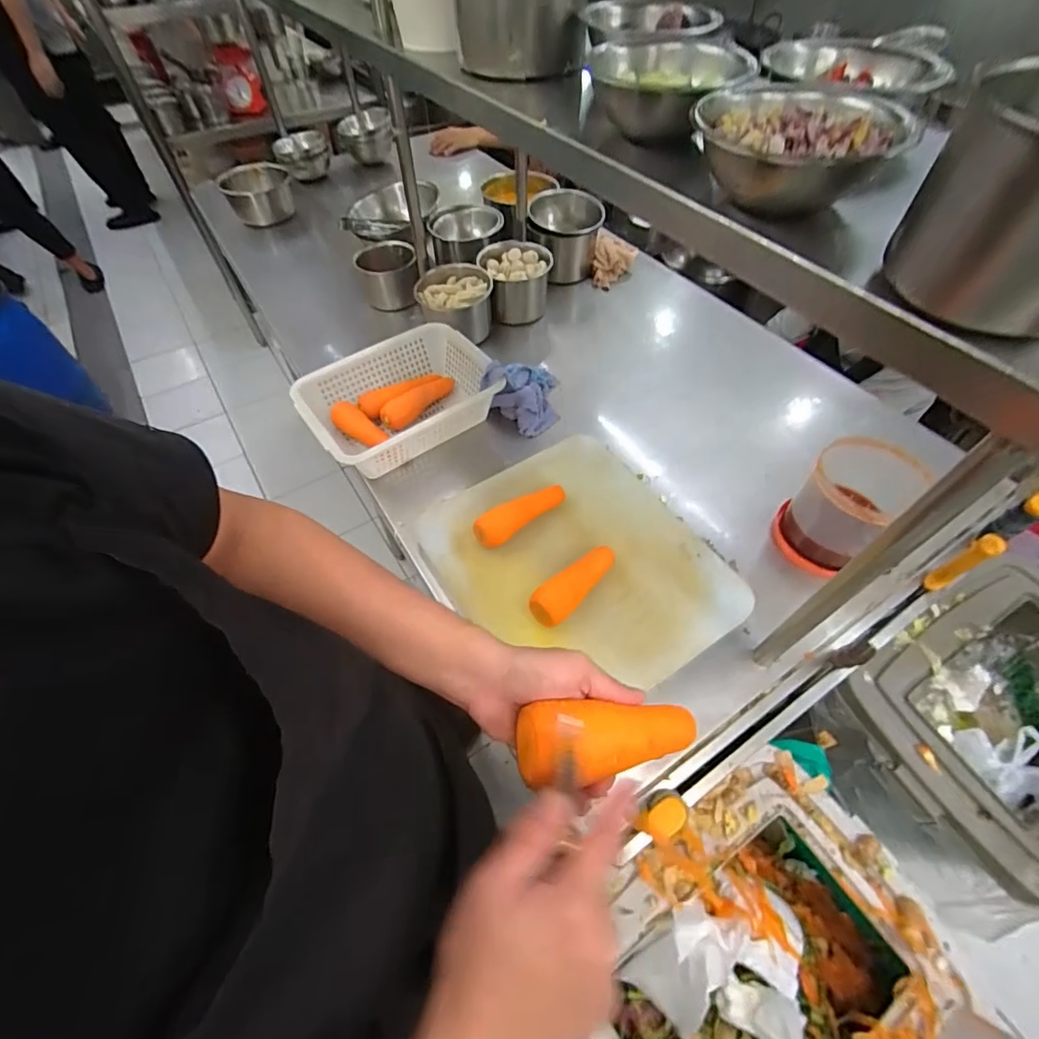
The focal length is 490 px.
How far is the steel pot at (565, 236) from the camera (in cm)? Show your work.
Endpoints: (564, 187), (564, 286)
Physical size ~ 23.0 cm
Size in the image = 286 - 187 = 99 px
Distance = focal length * physical size / size in the image = 490 * 23.0 / 99 = 113.8 cm
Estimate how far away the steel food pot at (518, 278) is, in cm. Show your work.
Endpoints: (513, 240), (513, 326)
Physical size ~ 18.6 cm
Size in the image = 326 - 240 = 86 px
Distance = focal length * physical size / size in the image = 490 * 18.6 / 86 = 106.0 cm
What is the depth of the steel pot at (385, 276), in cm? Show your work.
Endpoints: (385, 241), (385, 312)
Physical size ~ 15.8 cm
Size in the image = 312 - 241 = 71 px
Distance = focal length * physical size / size in the image = 490 * 15.8 / 71 = 109.0 cm
